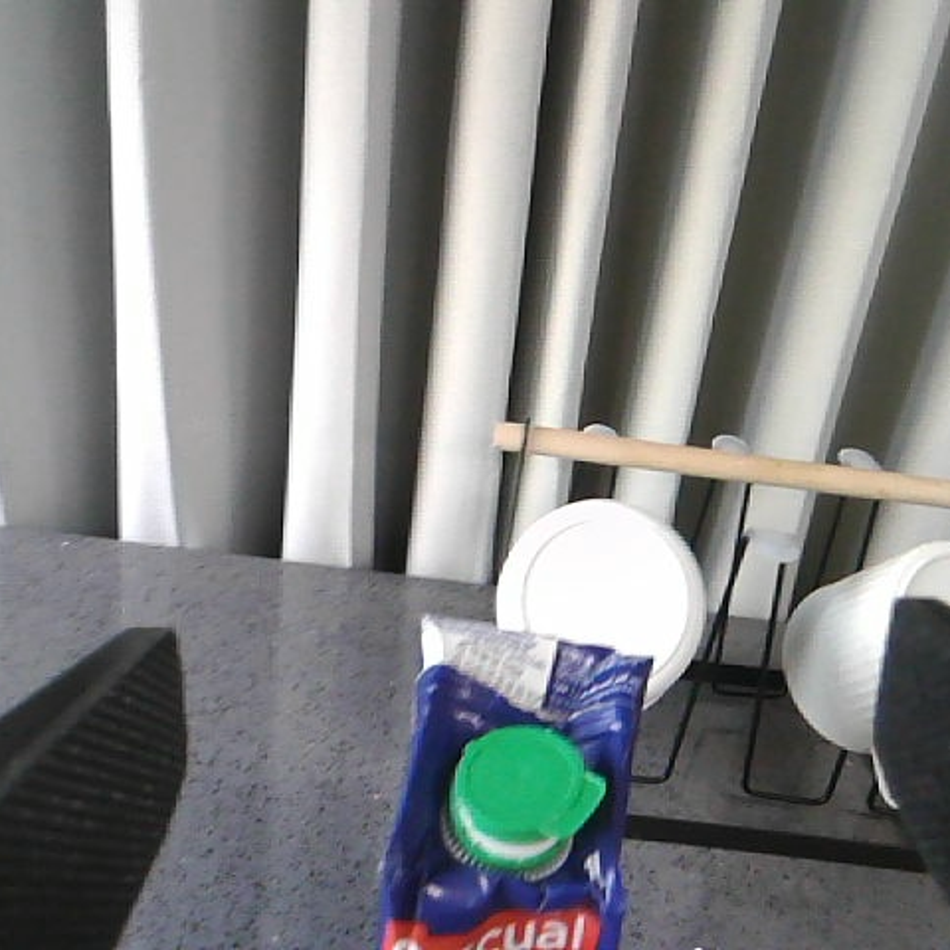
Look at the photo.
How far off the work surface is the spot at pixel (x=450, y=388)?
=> It's 14.4 centimeters up.
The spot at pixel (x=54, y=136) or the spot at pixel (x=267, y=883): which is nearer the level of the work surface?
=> The spot at pixel (x=267, y=883) is lower.
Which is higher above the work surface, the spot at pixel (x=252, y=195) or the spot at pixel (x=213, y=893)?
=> It's the spot at pixel (x=252, y=195).
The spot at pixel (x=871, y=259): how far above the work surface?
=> It's 25.1 centimeters up.
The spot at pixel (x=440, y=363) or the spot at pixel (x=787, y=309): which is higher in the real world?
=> It's the spot at pixel (x=787, y=309).
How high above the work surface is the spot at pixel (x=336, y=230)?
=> Its height is 22.9 centimeters.
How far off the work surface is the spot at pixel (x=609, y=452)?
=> It's 17.1 centimeters up.
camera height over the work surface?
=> It's 36.0 centimeters up.
